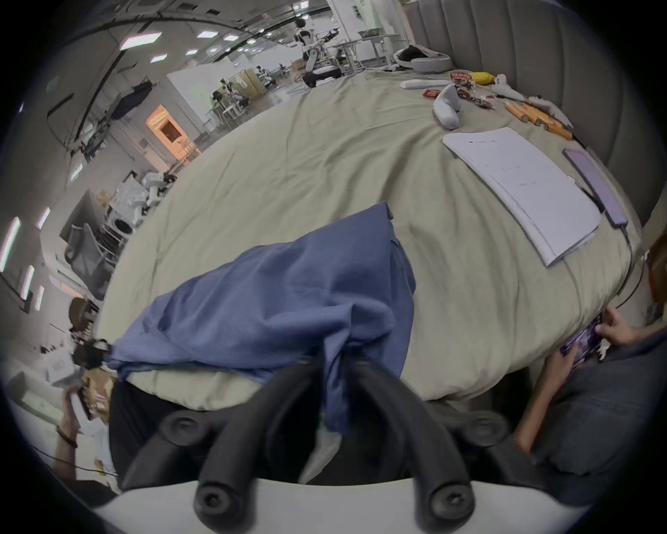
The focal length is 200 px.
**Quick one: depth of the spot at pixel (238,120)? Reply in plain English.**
Estimated at 3.800 m.

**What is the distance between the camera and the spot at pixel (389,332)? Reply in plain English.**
0.127 m or so.

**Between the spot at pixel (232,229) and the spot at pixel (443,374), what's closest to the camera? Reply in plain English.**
Going with the spot at pixel (443,374).

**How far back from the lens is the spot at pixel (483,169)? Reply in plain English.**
Approximately 0.177 m.

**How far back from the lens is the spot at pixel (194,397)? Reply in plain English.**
The spot at pixel (194,397) sits about 0.168 m away.

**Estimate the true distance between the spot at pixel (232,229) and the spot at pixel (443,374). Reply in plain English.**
Around 0.324 m, point to point.

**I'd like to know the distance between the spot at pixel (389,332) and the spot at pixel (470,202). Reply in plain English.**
About 0.162 m apart.

